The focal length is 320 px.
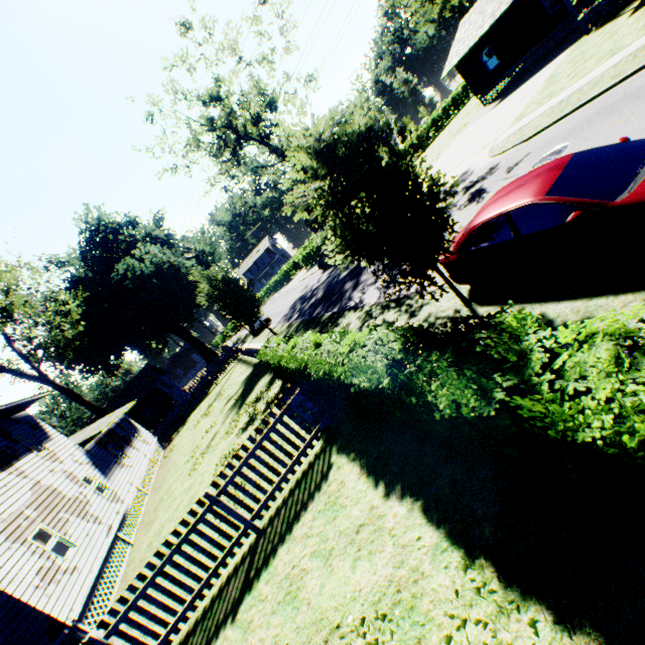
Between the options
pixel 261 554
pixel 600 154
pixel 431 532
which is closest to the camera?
pixel 431 532

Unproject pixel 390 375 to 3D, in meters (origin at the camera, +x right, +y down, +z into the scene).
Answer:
(0.94, 0.73, 4.48)

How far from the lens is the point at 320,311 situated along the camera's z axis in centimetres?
1958

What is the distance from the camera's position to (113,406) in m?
35.3

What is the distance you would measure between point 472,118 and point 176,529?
3731 centimetres

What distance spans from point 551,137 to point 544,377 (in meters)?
12.8

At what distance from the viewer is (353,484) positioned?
20.3 ft

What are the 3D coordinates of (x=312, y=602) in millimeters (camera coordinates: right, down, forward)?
(-147, 4299, 4957)

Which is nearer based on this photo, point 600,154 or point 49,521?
point 600,154

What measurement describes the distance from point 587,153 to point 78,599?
17.4 m

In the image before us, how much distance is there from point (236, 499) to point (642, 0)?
2675 centimetres

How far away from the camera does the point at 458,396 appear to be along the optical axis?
330cm

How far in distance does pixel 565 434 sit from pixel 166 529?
47.8 ft

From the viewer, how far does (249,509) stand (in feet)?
24.6

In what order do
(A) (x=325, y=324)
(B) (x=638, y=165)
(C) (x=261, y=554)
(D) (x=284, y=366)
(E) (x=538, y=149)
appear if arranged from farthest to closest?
(A) (x=325, y=324), (E) (x=538, y=149), (D) (x=284, y=366), (C) (x=261, y=554), (B) (x=638, y=165)

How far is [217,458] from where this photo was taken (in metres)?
14.1

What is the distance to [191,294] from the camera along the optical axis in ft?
167

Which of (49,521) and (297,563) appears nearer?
(297,563)

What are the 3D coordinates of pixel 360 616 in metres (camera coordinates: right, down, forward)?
(0.50, 3.86, 4.24)

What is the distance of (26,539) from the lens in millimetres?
10656

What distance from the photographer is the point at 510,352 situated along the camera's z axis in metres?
2.97

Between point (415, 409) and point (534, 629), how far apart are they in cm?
242
